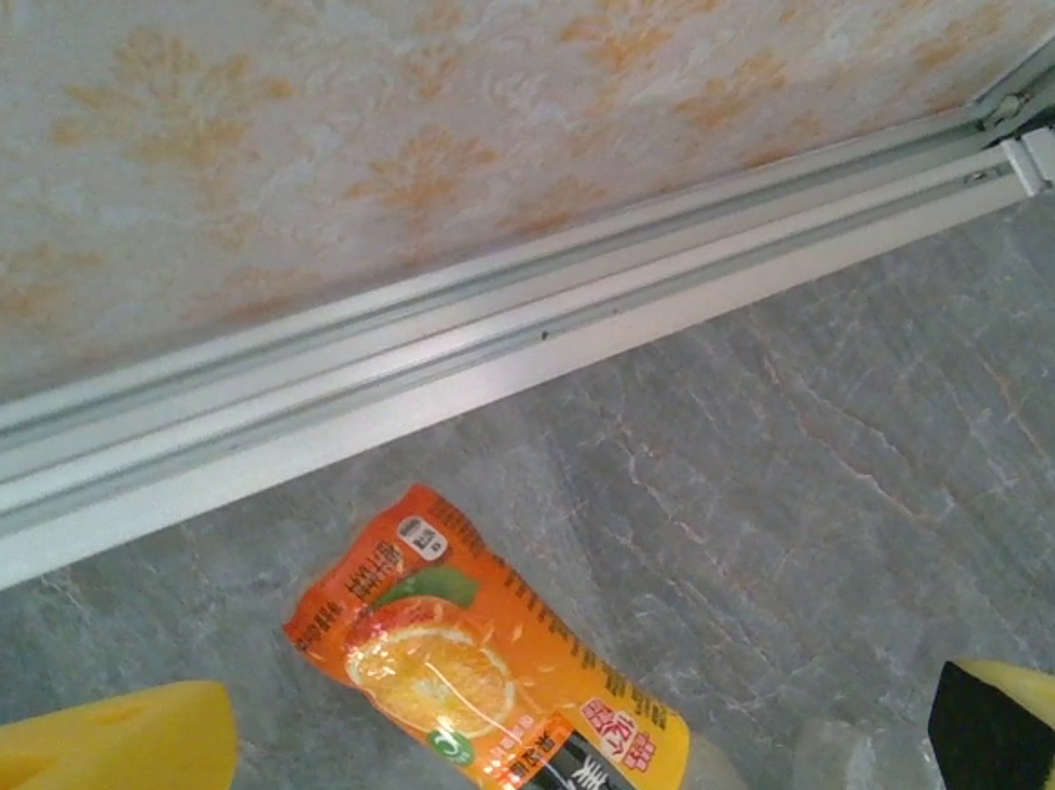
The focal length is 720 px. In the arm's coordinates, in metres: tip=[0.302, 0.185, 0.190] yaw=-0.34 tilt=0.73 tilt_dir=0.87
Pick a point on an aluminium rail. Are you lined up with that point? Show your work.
Aluminium rail: pixel (454, 345)
Spot straight below the gripper: (458, 646)
Offset right in the image ≈ 0.005 m
Offset up in the image ≈ 0.118 m
Image right, in the arm's axes = (cos(yaw), sin(yaw)) = (cos(-0.34), sin(-0.34)) = (0.943, -0.333)
Image up, in the arm's axes = (-sin(yaw), cos(yaw)) = (0.333, 0.943)
Move = offset right × image right + offset up × image up = 0.005 × (0.943, -0.333) + 0.118 × (0.333, 0.943) = (0.044, 0.110) m
New position = tip + move = (0.302, 0.185) + (0.044, 0.110) = (0.346, 0.295) m
Length of the move = √(0.044² + 0.110²) = 0.118 m
Lined up (within 0.02 m)? 0.118 ≥ 0.02, so no
